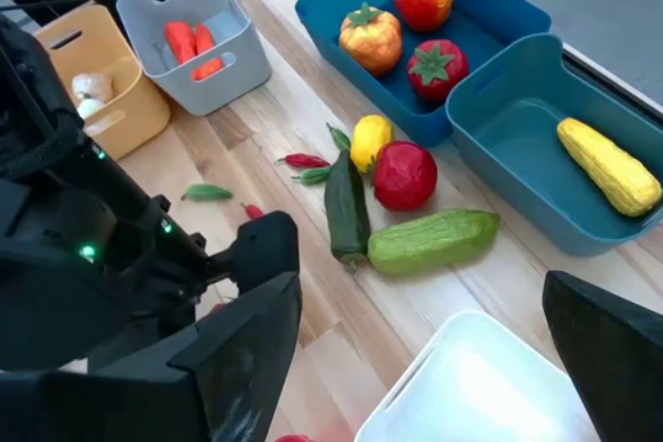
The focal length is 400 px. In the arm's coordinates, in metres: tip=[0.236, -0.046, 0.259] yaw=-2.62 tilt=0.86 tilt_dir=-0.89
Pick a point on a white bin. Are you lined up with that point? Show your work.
White bin: at (481, 381)
Going straight down, the gripper lands at: (458, 389)
Error right in the picture ~ 0.020 m
Error up in the picture ~ 0.007 m
Picture right, in the arm's axes = (cos(yaw), sin(yaw)) = (cos(-2.62), sin(-2.62)) = (-0.867, -0.498)
Picture up, in the arm's axes = (-sin(yaw), cos(yaw)) = (0.498, -0.867)
Move = error right * picture right + error up * picture up = 0.020 * (-0.867, -0.498) + 0.007 * (0.498, -0.867) = (-0.014, -0.016) m
New position = tip + move = (0.236, -0.046) + (-0.014, -0.016) = (0.222, -0.062) m
Distance to move = sqrt((-0.014)**2 + (-0.016)**2) = 0.021 m
Lined up (within 0.02 m)? 0.021 >= 0.02, so no
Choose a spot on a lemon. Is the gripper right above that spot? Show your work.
Lemon: at (372, 138)
Going straight down, the gripper lands at: (458, 389)
Error right in the picture ~ -0.068 m
Error up in the picture ~ 0.236 m
Picture right, in the arm's axes = (cos(yaw), sin(yaw)) = (cos(-2.62), sin(-2.62)) = (-0.867, -0.498)
Picture up, in the arm's axes = (-sin(yaw), cos(yaw)) = (0.498, -0.867)
Move = error right * picture right + error up * picture up = -0.068 * (-0.867, -0.498) + 0.236 * (0.498, -0.867) = (0.176, -0.171) m
New position = tip + move = (0.236, -0.046) + (0.176, -0.171) = (0.412, -0.217) m
Distance to move = sqrt(0.176**2 + (-0.171)**2) = 0.245 m
Lined up (within 0.02 m)? 0.245 >= 0.02, so no
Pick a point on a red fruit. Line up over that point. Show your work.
Red fruit: at (406, 175)
Going straight down, the gripper lands at: (458, 389)
Error right in the picture ~ -0.032 m
Error up in the picture ~ 0.180 m
Picture right, in the arm's axes = (cos(yaw), sin(yaw)) = (cos(-2.62), sin(-2.62)) = (-0.867, -0.498)
Picture up, in the arm's axes = (-sin(yaw), cos(yaw)) = (0.498, -0.867)
Move = error right * picture right + error up * picture up = -0.032 * (-0.867, -0.498) + 0.180 * (0.498, -0.867) = (0.117, -0.140) m
New position = tip + move = (0.236, -0.046) + (0.117, -0.140) = (0.353, -0.186) m
Distance to move = sqrt(0.117**2 + (-0.140)**2) = 0.182 m
Lined up before moving (within 0.02 m)? 0.182 >= 0.02, so no
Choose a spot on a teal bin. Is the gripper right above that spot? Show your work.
Teal bin: at (604, 209)
Going straight down, the gripper lands at: (458, 389)
Error right in the picture ~ 0.152 m
Error up in the picture ~ 0.157 m
Picture right, in the arm's axes = (cos(yaw), sin(yaw)) = (cos(-2.62), sin(-2.62)) = (-0.867, -0.498)
Picture up, in the arm's axes = (-sin(yaw), cos(yaw)) = (0.498, -0.867)
Move = error right * picture right + error up * picture up = 0.152 * (-0.867, -0.498) + 0.157 * (0.498, -0.867) = (-0.054, -0.212) m
New position = tip + move = (0.236, -0.046) + (-0.054, -0.212) = (0.182, -0.258) m
Distance to move = sqrt((-0.054)**2 + (-0.212)**2) = 0.219 m
Lined up (within 0.02 m)? 0.219 >= 0.02, so no
